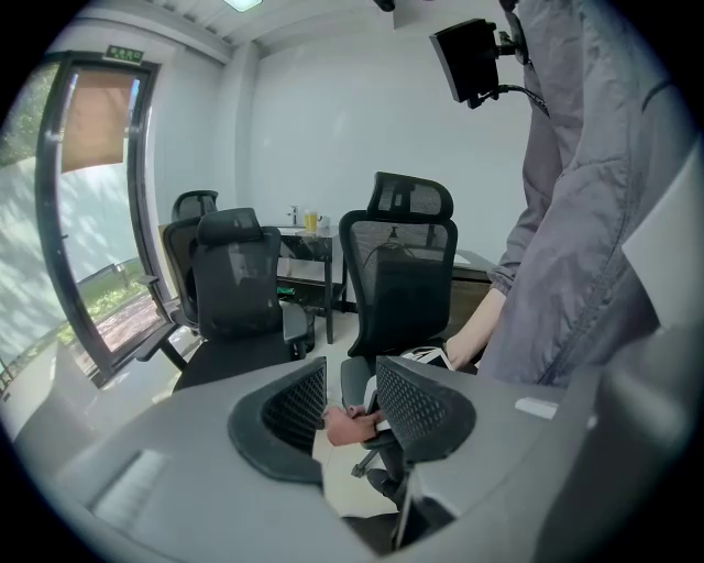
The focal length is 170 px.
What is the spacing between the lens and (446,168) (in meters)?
1.08

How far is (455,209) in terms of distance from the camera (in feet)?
3.86

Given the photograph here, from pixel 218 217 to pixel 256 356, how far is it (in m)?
0.71

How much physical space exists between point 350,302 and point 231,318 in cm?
111.2

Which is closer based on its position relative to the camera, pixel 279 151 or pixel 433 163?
pixel 433 163

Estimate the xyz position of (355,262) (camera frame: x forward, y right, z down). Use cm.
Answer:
(55.9, 1.2, -5.4)

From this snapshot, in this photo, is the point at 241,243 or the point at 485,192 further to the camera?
the point at 485,192

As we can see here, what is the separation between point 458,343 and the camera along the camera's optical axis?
232 millimetres

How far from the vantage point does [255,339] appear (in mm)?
743

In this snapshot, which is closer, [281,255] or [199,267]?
[199,267]

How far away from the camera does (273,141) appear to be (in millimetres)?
1239

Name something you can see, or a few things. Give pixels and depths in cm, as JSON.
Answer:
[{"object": "cloth", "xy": [349, 427], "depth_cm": 23.3}]

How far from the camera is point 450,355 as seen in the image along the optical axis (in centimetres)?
22.6

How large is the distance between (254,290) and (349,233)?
59.0cm

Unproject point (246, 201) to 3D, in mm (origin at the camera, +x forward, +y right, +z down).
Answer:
(1454, -1084, -788)

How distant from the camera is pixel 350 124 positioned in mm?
1098

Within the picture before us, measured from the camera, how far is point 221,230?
708mm

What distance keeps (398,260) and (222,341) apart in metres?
0.92
